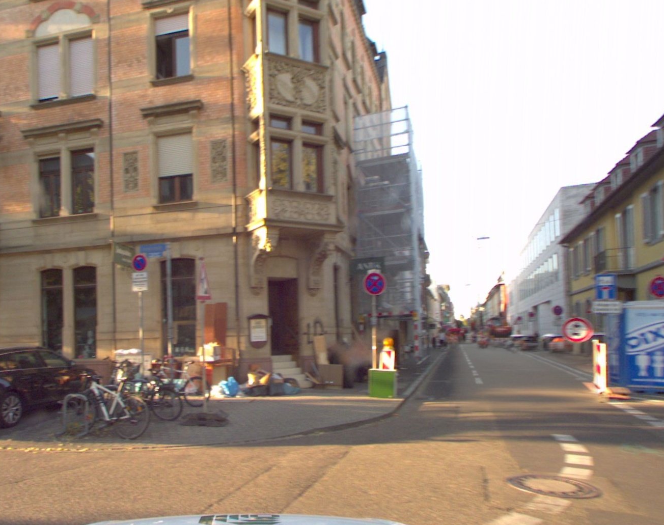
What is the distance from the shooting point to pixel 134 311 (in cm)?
1392

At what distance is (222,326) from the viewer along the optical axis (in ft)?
44.9

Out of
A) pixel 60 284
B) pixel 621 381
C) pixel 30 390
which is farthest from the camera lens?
pixel 60 284

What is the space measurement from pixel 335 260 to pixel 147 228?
6354mm

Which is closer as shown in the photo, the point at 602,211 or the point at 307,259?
the point at 307,259

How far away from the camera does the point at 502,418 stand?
9430 mm

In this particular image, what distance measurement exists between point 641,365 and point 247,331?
9.84 meters

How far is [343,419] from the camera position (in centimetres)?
890

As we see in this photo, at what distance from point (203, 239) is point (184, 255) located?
0.74 m

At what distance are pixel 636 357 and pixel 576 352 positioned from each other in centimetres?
282

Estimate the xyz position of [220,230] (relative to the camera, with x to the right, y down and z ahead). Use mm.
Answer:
(-3269, -896, 13984)

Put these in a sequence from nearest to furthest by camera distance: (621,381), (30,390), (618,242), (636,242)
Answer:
1. (30,390)
2. (621,381)
3. (636,242)
4. (618,242)

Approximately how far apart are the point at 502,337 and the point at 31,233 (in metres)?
44.7

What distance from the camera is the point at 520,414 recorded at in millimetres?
9959

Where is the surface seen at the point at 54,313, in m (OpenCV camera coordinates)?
(-10.76, 1.84, 17.32)

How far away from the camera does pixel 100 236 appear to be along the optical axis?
1448cm

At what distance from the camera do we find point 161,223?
1426 cm

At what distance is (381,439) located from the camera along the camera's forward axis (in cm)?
753

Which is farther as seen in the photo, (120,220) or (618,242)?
(618,242)

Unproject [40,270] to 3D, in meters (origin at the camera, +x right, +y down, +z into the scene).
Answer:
(-9.42, 0.15, 14.51)

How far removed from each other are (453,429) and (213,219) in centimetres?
889

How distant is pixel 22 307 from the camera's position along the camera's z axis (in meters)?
14.3
